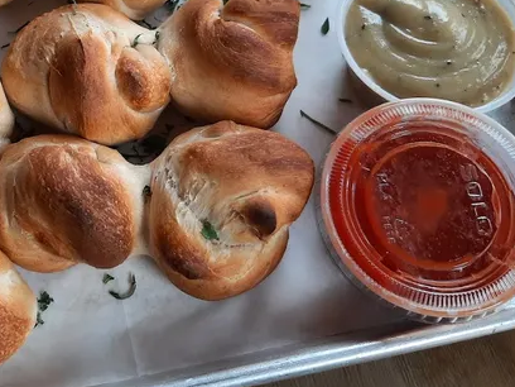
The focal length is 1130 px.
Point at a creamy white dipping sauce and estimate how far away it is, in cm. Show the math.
Location: (432, 37)
Endpoints: (349, 10), (514, 63)
Apparent size = sqrt((514 - 349)^2 + (63 - 10)^2) = 173 px
Actual size ≈ 6.3 cm
Depth = focal length * actual size / apparent size = 1130 * 6.3 / 173 = 41.2 cm
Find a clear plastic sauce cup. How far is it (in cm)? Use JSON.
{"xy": [433, 210], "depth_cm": 37.4}
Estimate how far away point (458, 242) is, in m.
0.371
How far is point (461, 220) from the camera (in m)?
0.373
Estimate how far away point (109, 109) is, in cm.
38.8
